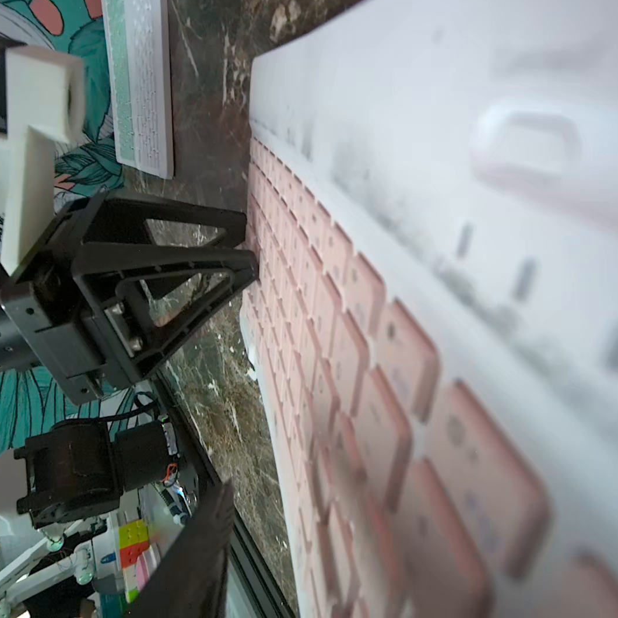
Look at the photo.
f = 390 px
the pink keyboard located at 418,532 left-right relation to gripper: right
